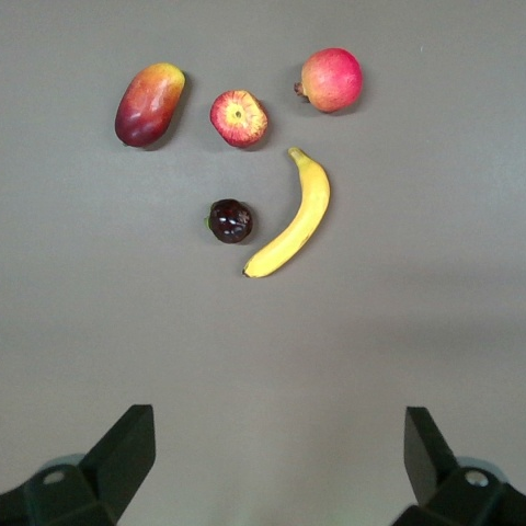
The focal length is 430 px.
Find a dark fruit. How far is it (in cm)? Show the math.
Position in the image: (230, 221)
Opposite edges: (207, 220), (252, 220)
Apparent size = 252 − 207 = 45 px
Physical size ≈ 6.0 cm
Distance = focal length × physical size / apparent size = 430 × 6.0 / 45 = 57.3 cm
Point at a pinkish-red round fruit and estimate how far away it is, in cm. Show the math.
Position in the image: (332, 77)
Opposite edges: (313, 104), (350, 54)
Apparent size = √((350 − 313)² + (104 − 54)²) = 62 px
Physical size ≈ 7.4 cm
Distance = focal length × physical size / apparent size = 430 × 7.4 / 62 = 51.3 cm
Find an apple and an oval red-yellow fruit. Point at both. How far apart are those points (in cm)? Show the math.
Apple: pixel (238, 114), depth ≈ 53.6 cm
Oval red-yellow fruit: pixel (152, 95), depth ≈ 54.4 cm
Gap across the image ≈ 11.5 cm
Depth gap = 54.4 − 53.6 = 0.8 cm
Distance = √(gap across the image² + depth gap²) = √(11.5² + 0.8²) = 11.5 cm
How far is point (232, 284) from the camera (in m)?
0.627
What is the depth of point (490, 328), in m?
0.624
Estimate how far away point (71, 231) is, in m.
0.622
